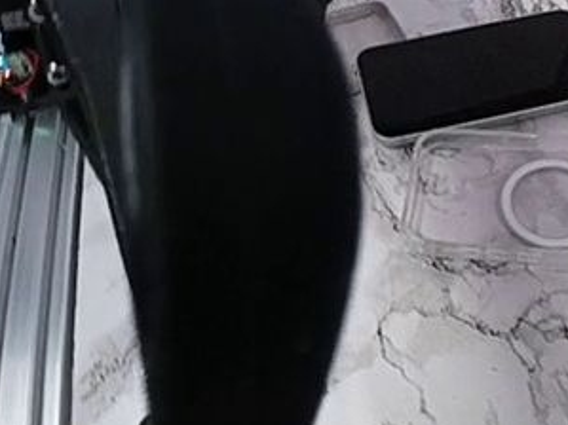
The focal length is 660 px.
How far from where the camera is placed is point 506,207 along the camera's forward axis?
0.324 metres

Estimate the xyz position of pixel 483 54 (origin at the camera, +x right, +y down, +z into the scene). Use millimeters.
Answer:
(120, -91, 371)

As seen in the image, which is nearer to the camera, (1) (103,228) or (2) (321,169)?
(2) (321,169)

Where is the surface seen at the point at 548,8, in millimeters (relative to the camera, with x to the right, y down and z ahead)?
(183, -133, 409)

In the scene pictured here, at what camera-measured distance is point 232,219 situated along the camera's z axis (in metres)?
0.038

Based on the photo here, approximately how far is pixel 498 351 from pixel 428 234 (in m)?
0.073

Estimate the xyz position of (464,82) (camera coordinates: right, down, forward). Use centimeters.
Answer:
(10.5, -7.2, 36.3)

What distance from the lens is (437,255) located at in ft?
1.040

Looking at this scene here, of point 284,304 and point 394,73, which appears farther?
point 394,73

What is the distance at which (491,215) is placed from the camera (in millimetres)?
323

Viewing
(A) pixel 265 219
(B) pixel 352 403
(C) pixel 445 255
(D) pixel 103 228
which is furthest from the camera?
(D) pixel 103 228

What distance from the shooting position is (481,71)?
36.6cm

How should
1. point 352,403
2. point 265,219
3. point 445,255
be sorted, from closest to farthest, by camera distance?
point 265,219, point 352,403, point 445,255

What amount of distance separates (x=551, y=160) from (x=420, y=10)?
0.524 feet

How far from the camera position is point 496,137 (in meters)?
0.352

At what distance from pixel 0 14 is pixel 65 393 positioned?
0.222m

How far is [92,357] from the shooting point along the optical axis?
0.320 meters

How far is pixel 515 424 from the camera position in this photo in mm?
257

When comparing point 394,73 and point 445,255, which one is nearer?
point 445,255

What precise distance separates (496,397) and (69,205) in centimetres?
27.1

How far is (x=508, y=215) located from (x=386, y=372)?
0.102 meters

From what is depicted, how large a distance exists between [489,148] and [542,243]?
6.8 cm

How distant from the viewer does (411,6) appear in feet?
1.446
